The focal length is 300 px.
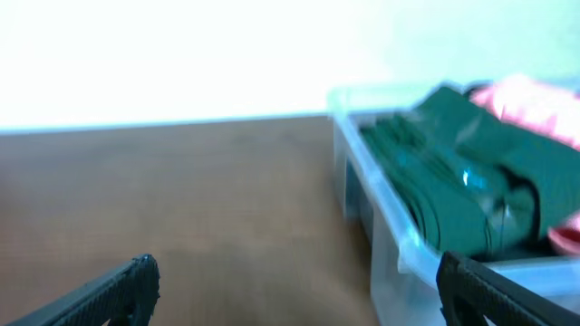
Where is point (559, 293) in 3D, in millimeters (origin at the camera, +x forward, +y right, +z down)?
(127, 116, 57)

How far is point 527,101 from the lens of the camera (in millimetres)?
257

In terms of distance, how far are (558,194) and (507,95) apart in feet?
0.463

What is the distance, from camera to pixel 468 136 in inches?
9.11

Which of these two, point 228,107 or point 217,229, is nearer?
point 217,229

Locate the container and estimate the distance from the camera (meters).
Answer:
[385,226], 0.174 meters

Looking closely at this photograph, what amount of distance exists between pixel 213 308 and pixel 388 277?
155mm

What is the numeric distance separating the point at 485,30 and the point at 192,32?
54.6 centimetres

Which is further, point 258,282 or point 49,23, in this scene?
point 49,23

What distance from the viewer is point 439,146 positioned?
9.16 inches

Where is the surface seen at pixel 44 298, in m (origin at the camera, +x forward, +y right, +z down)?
(0.270, -0.229, 0.125)

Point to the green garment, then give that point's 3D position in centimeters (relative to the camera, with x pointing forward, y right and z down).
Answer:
(453, 176), at (20.6, 11.4, 0.9)

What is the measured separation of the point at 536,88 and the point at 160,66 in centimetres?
55.5

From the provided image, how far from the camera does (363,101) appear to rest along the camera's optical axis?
1.203ft

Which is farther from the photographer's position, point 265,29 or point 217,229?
point 265,29

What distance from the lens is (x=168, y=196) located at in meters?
0.398

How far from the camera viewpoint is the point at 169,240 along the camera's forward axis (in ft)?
1.084

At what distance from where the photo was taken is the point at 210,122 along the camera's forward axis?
23.39 inches

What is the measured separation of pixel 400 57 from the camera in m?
0.569
